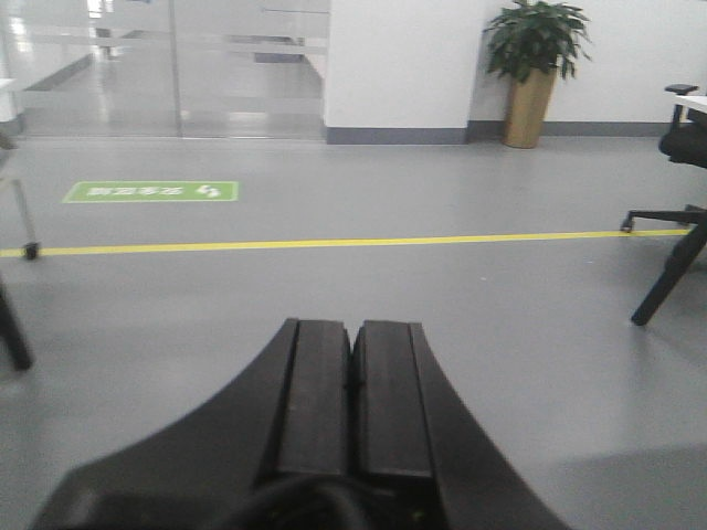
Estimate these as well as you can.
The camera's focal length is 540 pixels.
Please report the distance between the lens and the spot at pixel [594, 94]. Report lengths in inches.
154.9in.
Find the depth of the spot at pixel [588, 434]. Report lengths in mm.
1322mm.
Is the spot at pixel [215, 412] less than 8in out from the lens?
Yes.
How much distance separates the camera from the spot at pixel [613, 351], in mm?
1637mm.
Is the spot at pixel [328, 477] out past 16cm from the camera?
No.
